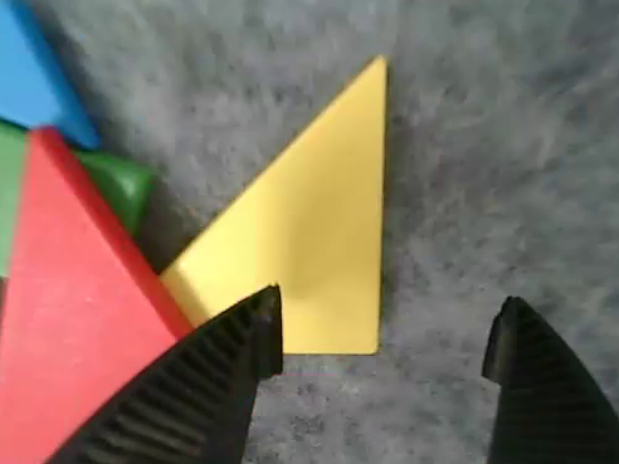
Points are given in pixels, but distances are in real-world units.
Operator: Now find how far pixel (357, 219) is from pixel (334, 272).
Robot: 1.4 cm
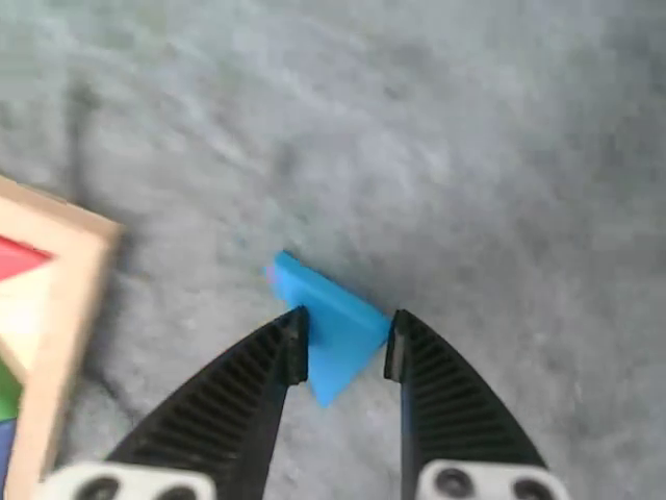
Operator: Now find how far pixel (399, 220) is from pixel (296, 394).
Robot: 6.0 cm
